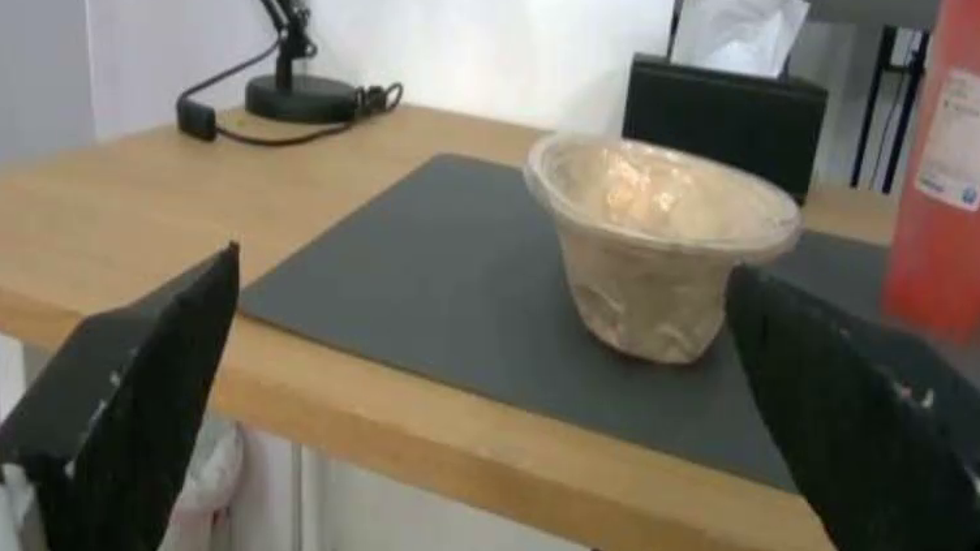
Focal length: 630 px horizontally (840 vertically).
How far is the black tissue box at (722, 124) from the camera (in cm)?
63.0
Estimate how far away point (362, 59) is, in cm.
96.8
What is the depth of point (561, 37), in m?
0.864
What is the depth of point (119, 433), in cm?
8.5
